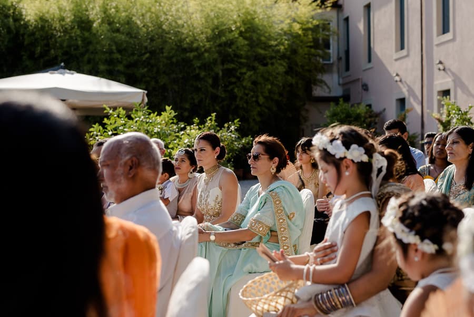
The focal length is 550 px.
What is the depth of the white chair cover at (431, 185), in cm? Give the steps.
Edges: (430, 178), (430, 192)
True size ≈ 11.2 cm
Size in pixels = 192 − 178 = 14 px
Distance from the camera = focal length × true size / size in pixels = 550 × 11.2 / 14 = 440.0 cm
